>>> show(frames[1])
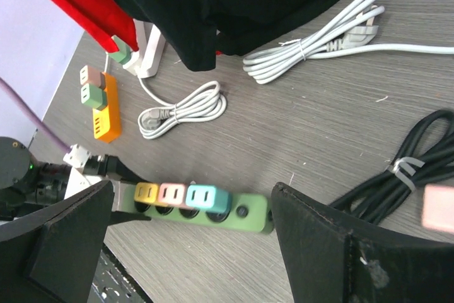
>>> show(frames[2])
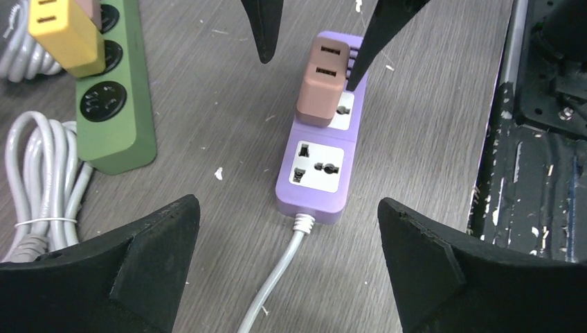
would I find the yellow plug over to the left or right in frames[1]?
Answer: left
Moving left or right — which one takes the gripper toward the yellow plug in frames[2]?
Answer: left
